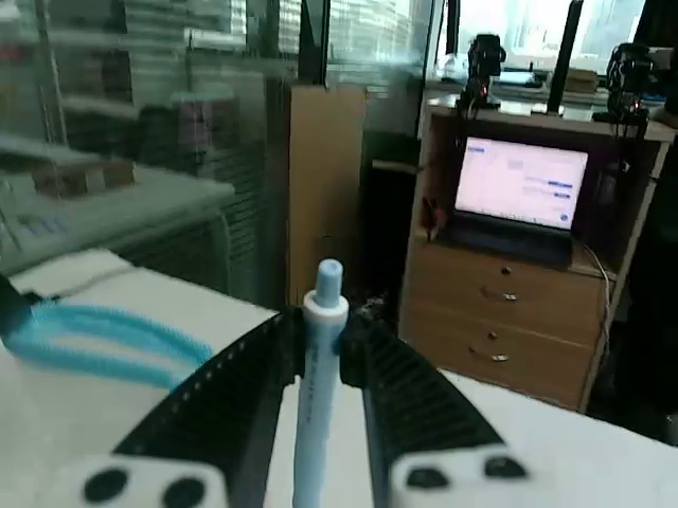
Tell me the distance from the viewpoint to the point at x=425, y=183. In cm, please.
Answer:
About 147.4 centimeters
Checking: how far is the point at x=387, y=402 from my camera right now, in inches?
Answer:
About 3.8 inches
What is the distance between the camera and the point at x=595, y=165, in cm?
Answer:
About 140.3 centimeters
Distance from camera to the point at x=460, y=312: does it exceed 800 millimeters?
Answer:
Yes
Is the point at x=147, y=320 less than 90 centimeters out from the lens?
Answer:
Yes
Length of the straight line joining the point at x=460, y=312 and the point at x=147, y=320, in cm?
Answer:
About 112.9 centimeters
